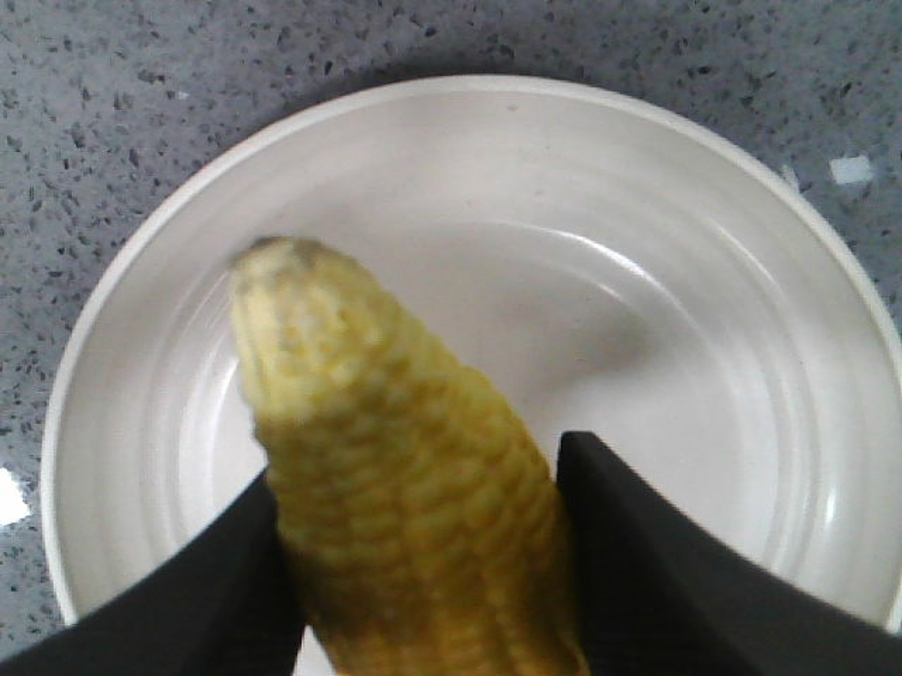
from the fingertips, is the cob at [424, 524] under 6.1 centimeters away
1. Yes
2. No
1
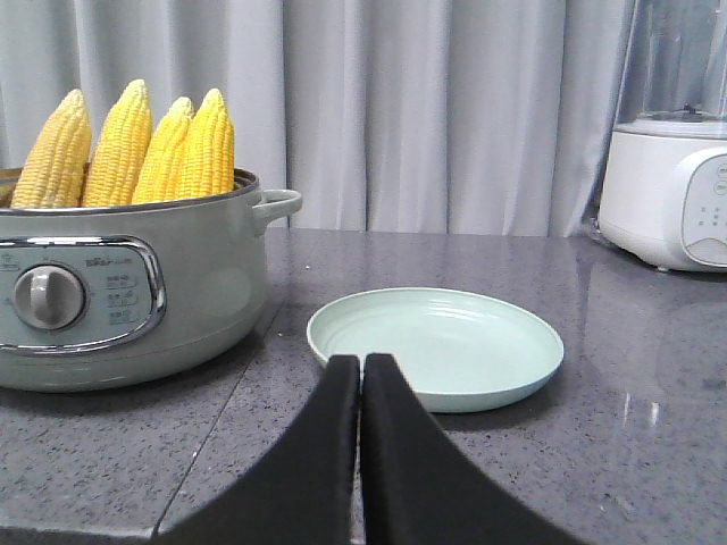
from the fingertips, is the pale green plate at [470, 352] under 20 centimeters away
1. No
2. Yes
1
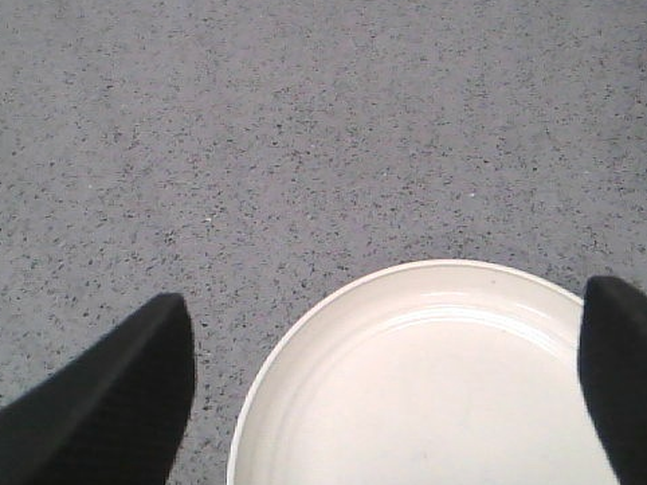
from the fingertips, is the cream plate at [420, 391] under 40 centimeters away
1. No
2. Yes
2
